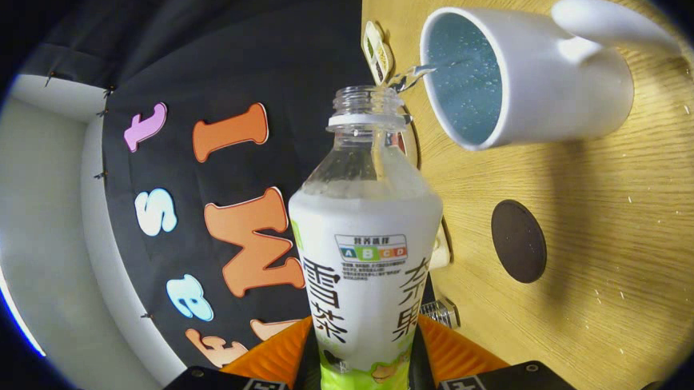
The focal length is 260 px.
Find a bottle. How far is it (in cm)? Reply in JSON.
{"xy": [363, 206], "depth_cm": 7.7}
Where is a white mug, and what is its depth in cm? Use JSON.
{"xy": [530, 81], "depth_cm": 6.9}
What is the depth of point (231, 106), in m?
0.732
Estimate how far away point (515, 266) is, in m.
0.254
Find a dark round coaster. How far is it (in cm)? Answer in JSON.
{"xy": [520, 244], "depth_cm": 24.1}
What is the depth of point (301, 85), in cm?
72.5
